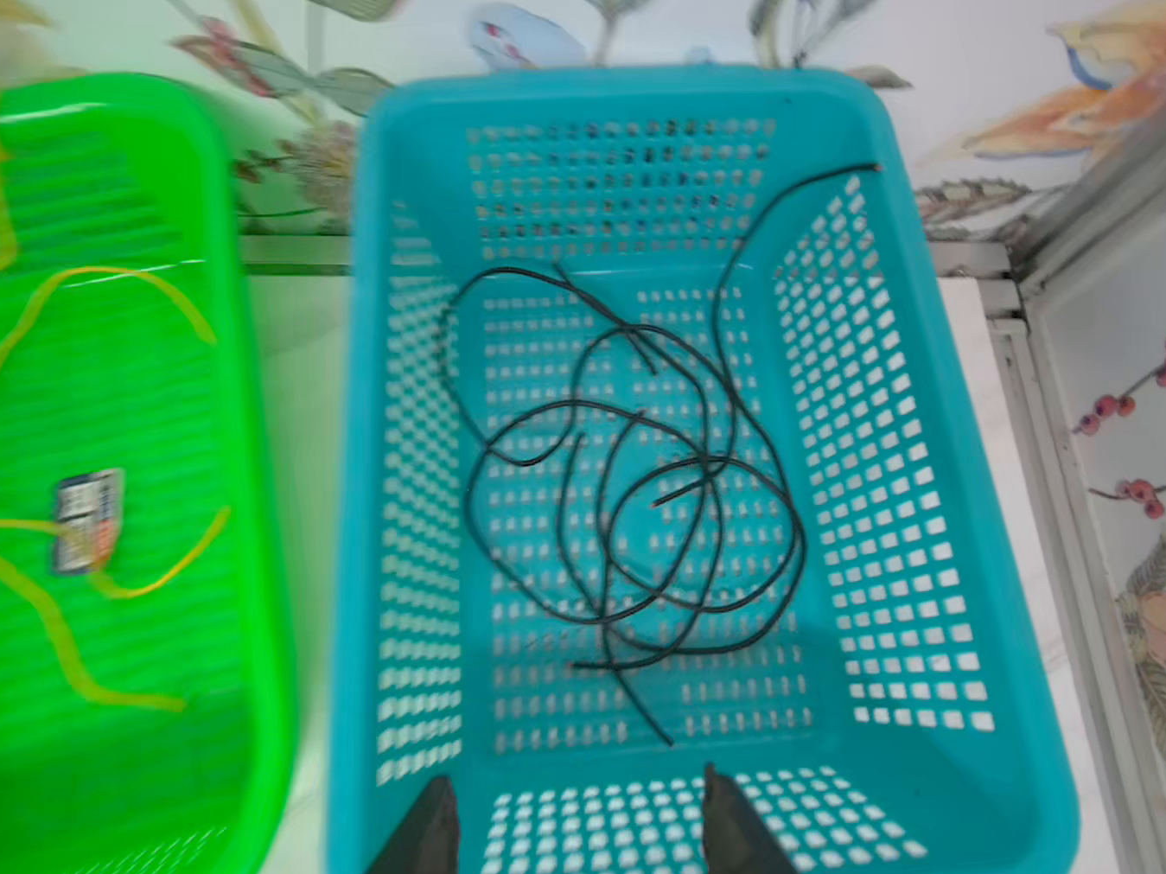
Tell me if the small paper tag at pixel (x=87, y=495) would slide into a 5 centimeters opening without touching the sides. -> Yes
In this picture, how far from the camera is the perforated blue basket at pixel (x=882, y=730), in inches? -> Somewhere near 10.9 inches.
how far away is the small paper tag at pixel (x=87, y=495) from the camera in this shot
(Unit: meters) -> It's about 0.322 meters away.
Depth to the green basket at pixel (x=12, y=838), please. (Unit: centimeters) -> It's about 27.8 centimeters away.
